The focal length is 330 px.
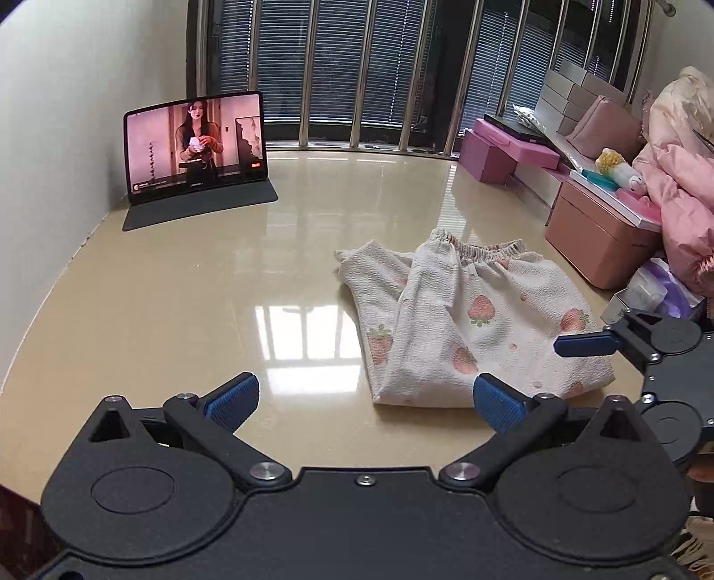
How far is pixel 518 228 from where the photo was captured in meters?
0.598

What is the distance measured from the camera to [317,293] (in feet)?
1.297

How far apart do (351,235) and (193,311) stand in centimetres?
25.6

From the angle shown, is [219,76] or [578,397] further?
[219,76]

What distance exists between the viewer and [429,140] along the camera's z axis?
870 mm

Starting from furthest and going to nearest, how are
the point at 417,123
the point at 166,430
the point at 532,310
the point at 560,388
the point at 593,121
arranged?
1. the point at 417,123
2. the point at 593,121
3. the point at 532,310
4. the point at 560,388
5. the point at 166,430

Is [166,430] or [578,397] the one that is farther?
[578,397]

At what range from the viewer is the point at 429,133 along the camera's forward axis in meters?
0.863

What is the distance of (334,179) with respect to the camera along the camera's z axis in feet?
2.145

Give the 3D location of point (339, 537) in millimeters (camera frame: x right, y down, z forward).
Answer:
(-4, 39, 43)

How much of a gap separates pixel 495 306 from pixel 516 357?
0.071m

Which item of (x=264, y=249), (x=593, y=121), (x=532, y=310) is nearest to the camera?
(x=532, y=310)

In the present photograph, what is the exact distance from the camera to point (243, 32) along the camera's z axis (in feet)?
1.891

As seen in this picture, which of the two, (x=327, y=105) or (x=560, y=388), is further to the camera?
(x=327, y=105)

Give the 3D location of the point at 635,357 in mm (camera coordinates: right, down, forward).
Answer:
(178, 41, 165)

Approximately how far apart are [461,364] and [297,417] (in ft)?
0.500

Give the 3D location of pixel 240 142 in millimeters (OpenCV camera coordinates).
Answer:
(-247, -300, 571)

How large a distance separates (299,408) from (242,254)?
0.807ft

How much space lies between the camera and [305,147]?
771 mm

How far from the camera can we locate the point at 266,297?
380 millimetres

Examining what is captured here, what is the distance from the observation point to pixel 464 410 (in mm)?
297

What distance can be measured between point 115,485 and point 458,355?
28.5 centimetres

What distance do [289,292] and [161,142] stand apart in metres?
0.430
